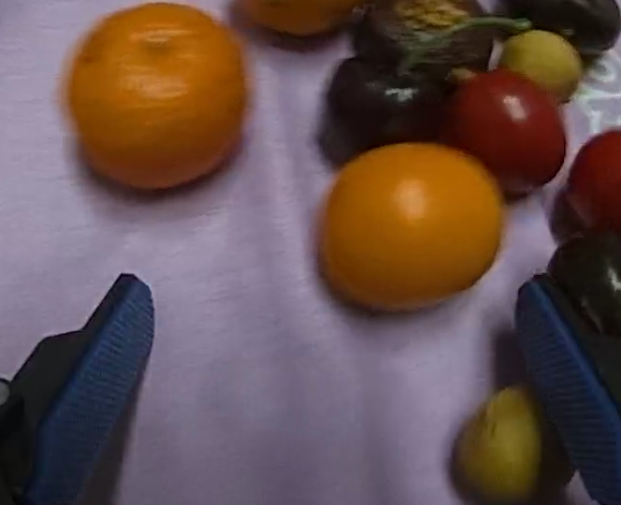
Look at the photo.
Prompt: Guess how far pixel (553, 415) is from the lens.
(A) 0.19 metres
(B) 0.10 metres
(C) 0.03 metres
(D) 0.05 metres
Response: (B) 0.10 metres

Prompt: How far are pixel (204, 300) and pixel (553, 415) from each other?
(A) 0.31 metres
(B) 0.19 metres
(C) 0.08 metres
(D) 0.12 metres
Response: (C) 0.08 metres

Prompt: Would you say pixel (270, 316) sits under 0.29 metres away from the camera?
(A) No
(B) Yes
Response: (B) Yes

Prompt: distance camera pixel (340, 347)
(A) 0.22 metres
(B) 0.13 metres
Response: (B) 0.13 metres

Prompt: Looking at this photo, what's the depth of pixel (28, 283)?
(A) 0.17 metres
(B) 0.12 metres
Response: (B) 0.12 metres

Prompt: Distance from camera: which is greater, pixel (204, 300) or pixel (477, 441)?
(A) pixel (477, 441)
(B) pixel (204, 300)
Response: (B) pixel (204, 300)

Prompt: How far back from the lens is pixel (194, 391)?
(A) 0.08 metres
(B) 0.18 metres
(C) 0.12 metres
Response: (C) 0.12 metres

